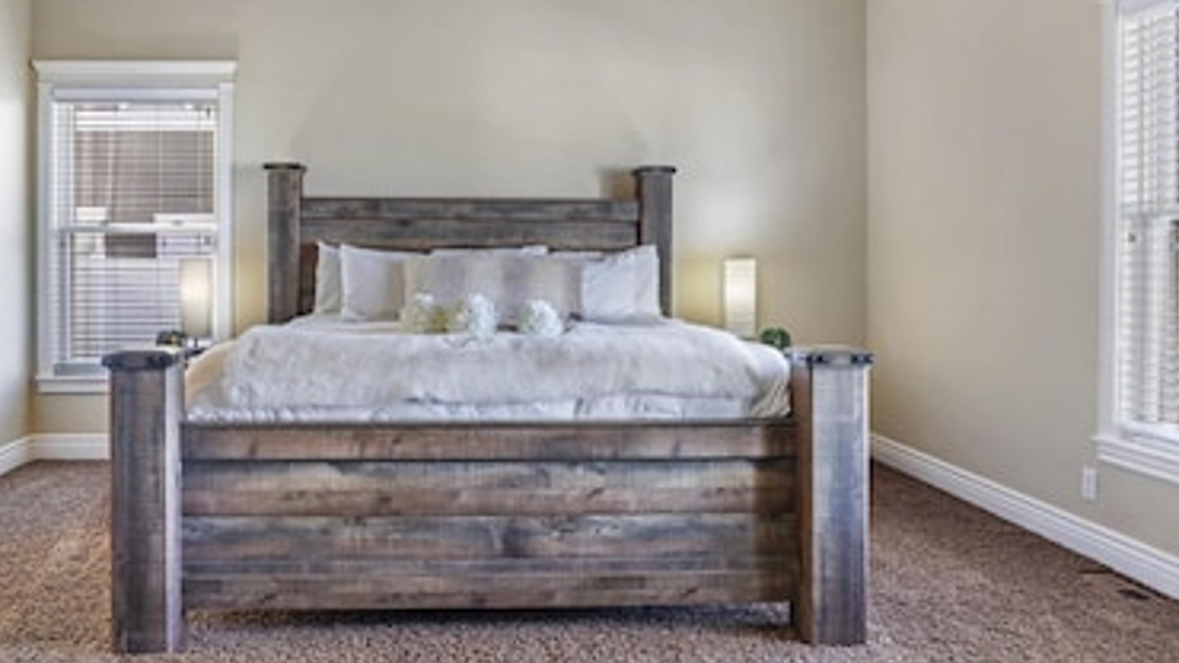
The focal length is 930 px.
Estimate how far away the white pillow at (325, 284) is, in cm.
491.4
